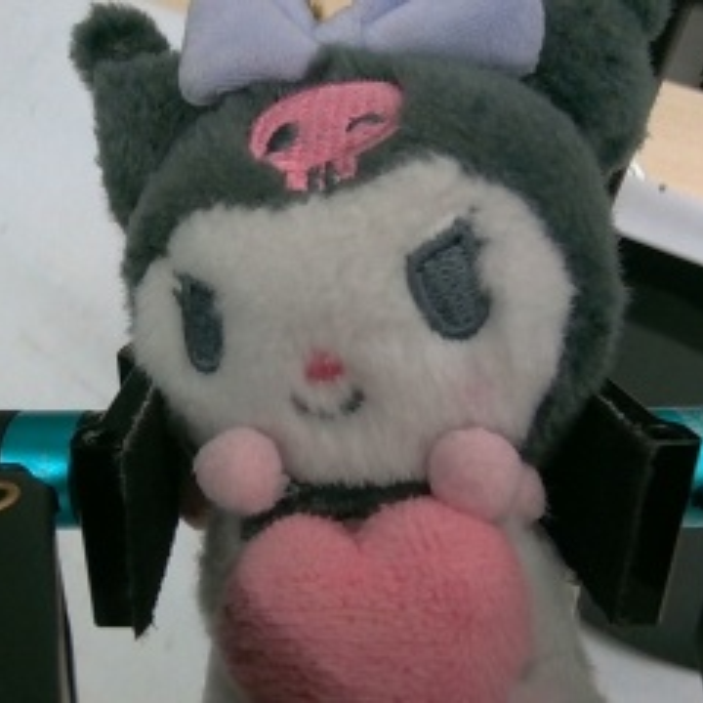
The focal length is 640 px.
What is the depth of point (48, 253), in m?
0.380
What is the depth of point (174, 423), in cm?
8.7
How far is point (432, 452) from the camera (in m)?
0.076
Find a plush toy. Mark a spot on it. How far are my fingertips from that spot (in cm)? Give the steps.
Where the fingertips would meet: pixel (333, 388), depth: about 11.2 cm
Plush toy: pixel (358, 159), depth: about 7.2 cm
Forward = object depth - fingertip depth = 7.2 - 11.2 = -4.0 cm
Right of the fingertips: about 0.0 cm
Down from the fingertips: about -2.8 cm
Distance = sqrt(forward^2 + right^2 + down^2) = sqrt((-4.0)^2 + 0.0^2 + (-2.8)^2) = 4.9 cm
